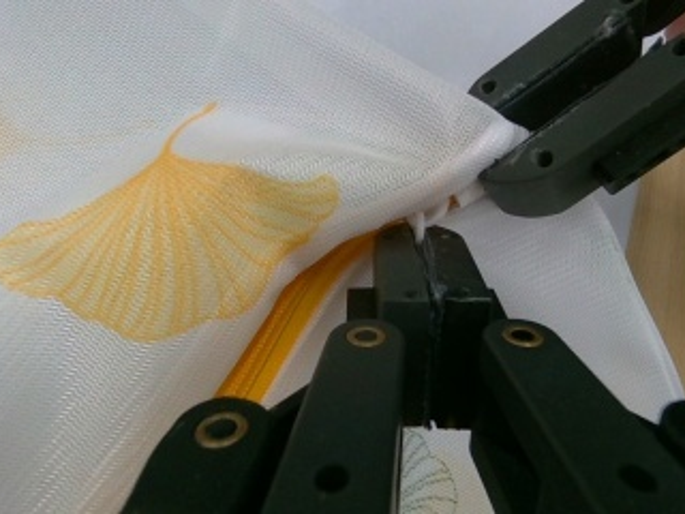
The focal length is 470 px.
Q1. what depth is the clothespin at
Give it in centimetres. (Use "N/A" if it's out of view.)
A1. N/A

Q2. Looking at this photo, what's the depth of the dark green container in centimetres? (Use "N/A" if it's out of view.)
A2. N/A

Q3. How far does the camera sit from the point at (153, 386) in centimetres?
A3. 8.9 cm.

Q4. Find the real distance, not the image one, between the point at (394, 144) and the point at (82, 337). Give it in centimetres.
A4. 7.7 cm or so.

Q5. Find the orange zipper. Give the pixel, then the depth in centimetres. (Use "N/A" if it's out of view.)
A5. (283, 330), 10.5 cm

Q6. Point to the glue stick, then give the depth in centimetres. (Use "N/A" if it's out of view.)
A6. N/A

